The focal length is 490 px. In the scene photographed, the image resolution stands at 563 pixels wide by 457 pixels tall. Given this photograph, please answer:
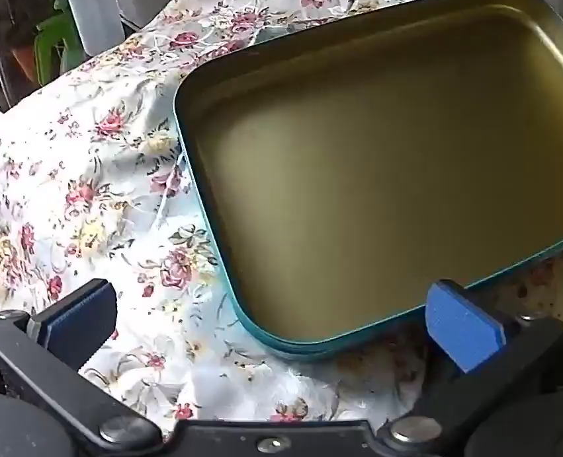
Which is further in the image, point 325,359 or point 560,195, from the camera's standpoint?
point 560,195

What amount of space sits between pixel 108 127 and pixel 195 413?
0.225m

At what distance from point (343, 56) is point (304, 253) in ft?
0.521

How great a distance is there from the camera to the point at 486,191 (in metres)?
0.296

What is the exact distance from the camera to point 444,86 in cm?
33.4

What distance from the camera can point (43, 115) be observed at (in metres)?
0.378

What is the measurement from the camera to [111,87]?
370mm

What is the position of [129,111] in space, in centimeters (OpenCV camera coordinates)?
(-11.5, -8.7, 35.5)

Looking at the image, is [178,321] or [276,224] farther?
[276,224]

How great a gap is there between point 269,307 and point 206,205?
0.068 meters

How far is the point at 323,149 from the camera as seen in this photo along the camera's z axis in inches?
12.52

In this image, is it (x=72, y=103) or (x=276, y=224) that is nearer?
(x=276, y=224)

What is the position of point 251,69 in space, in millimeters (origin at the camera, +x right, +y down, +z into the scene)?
(-22, -113, 339)

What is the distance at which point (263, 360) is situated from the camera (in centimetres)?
25.6

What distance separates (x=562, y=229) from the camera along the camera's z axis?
0.279 metres

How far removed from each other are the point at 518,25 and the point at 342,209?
23.0 centimetres

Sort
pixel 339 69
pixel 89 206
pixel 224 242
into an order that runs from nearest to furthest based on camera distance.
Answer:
pixel 224 242, pixel 89 206, pixel 339 69

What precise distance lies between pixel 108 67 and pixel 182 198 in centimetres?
17.9

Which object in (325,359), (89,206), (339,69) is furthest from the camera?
(339,69)

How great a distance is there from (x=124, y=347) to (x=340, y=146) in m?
0.184

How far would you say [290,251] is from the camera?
287 millimetres

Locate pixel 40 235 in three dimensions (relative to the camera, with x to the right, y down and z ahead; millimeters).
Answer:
(-167, 8, 316)

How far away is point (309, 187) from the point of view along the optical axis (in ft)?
1.006
